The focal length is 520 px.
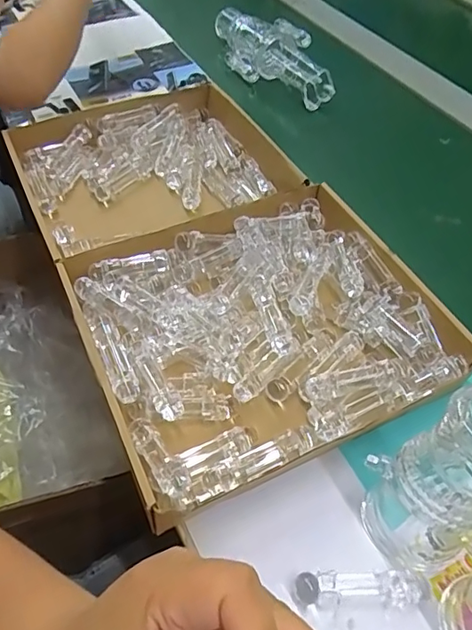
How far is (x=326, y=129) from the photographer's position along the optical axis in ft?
2.848

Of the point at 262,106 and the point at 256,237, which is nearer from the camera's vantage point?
the point at 256,237

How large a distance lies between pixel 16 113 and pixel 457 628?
808mm

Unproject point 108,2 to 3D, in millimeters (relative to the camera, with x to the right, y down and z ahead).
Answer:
(-262, -640, 1037)

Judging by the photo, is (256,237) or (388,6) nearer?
(256,237)

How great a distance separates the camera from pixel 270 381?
47.6 cm

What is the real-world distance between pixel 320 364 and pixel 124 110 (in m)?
0.457

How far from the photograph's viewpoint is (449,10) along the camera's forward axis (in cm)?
132.4

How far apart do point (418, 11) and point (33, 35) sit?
1.132m

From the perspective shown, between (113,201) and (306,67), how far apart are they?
41.2cm

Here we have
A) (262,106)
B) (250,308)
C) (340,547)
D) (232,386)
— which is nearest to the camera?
(340,547)

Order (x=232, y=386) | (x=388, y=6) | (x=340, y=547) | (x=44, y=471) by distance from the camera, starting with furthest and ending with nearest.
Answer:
(x=388, y=6) → (x=44, y=471) → (x=232, y=386) → (x=340, y=547)

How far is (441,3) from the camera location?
1.313 metres

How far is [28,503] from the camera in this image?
0.510 meters

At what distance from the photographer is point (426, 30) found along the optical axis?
4.588ft

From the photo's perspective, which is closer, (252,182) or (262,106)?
(252,182)

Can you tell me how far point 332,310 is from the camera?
52.5cm

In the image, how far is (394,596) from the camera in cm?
37.5

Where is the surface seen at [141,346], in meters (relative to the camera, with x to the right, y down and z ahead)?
(-0.087, 0.029, 0.475)

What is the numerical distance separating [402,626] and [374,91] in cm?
72.7

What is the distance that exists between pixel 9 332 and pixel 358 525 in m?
0.550

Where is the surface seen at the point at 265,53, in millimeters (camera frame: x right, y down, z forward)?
(50, -448, 875)

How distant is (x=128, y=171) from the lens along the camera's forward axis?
67.4 cm
